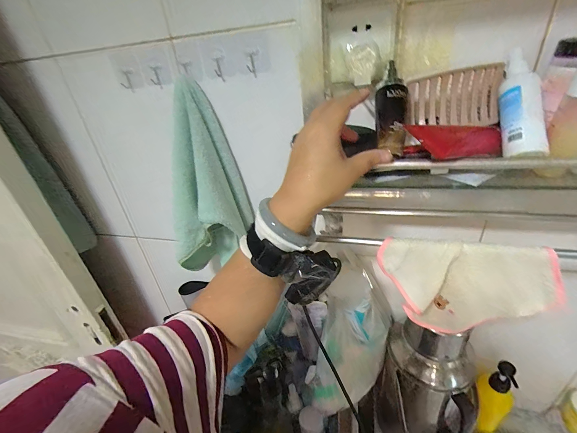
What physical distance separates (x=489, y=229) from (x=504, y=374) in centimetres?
31.7

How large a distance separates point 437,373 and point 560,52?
483 millimetres

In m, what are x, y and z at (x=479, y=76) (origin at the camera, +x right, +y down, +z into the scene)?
(0.230, -0.168, 0.329)

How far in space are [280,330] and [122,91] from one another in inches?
21.81

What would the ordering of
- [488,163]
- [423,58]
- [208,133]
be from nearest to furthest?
[488,163] → [423,58] → [208,133]

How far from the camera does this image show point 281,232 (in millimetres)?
295

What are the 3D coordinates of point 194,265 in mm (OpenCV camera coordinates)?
(-204, 106, 595)

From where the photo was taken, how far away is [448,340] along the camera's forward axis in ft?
1.502

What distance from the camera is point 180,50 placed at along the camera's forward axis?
1.399 ft

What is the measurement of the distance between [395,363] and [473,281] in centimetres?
25.2

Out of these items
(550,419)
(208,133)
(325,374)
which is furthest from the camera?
(550,419)

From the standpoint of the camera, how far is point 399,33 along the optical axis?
0.351 m

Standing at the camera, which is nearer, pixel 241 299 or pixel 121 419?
pixel 121 419

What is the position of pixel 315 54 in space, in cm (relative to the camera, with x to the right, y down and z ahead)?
(3.8, -23.0, 38.8)

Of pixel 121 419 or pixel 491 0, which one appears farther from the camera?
pixel 491 0

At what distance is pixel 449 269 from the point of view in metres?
0.391

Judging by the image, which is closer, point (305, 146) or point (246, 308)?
point (305, 146)

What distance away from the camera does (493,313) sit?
1.339 ft

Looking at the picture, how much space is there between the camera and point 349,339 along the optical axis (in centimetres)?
48.3

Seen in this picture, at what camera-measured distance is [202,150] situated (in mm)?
453

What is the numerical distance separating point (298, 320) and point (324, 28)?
475 millimetres

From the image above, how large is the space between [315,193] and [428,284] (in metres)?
0.251

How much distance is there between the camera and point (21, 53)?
506mm
